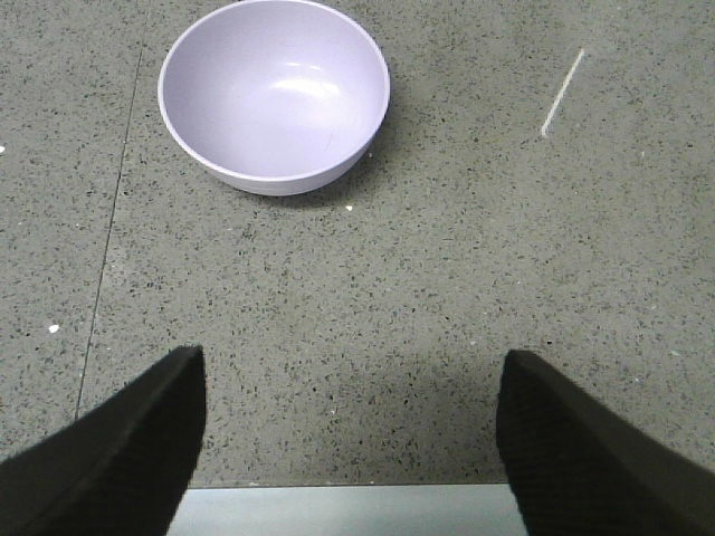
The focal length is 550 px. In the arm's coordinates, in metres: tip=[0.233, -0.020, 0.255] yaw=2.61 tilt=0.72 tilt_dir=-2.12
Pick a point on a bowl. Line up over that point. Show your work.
Bowl: at (274, 86)
Spot straight below the gripper: (343, 425)
Offset right in the picture: about -0.050 m
Offset up in the picture: about 0.218 m
Picture right, in the arm's axes = (cos(yaw), sin(yaw)) = (cos(2.61), sin(2.61)) = (-0.862, 0.507)
Picture up, in the arm's axes = (-sin(yaw), cos(yaw)) = (-0.507, -0.862)
Move = offset right * picture right + offset up * picture up = -0.050 * (-0.862, 0.507) + 0.218 * (-0.507, -0.862) = (-0.067, -0.213) m
Target = tip + move = (0.233, -0.020) + (-0.067, -0.213) = (0.166, -0.233) m
Length of the move = sqrt((-0.067)^2 + (-0.213)^2) = 0.223 m
Lined up before moving (within 0.02 m)? 0.223 >= 0.02, so no
